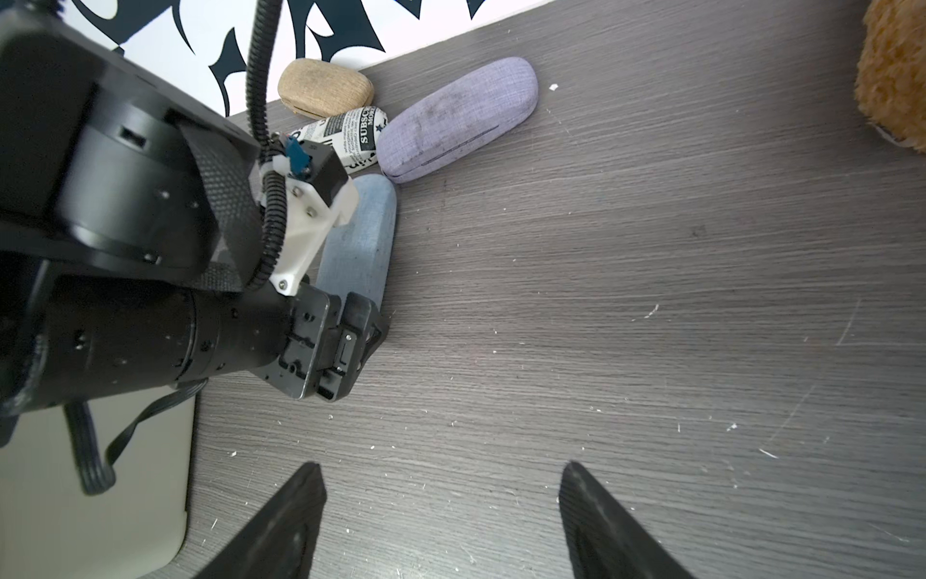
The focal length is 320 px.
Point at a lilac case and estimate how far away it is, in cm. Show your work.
Location: (486, 101)
Endpoints: (379, 162), (536, 76)
Span in the image = √((536 − 379)² + (162 − 76)²) = 179 px
Real span ≈ 15.8 cm
Depth = focal length × real span ÷ span in the image = 320 × 15.8 ÷ 179 = 28.2 cm
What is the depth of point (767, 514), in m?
0.17
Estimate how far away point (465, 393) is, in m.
0.25
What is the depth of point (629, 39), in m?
0.29
